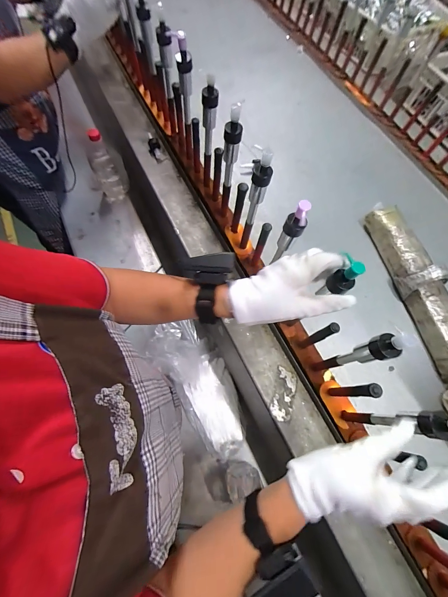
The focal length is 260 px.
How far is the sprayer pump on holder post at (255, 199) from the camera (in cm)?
46.7
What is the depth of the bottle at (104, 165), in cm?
76.1
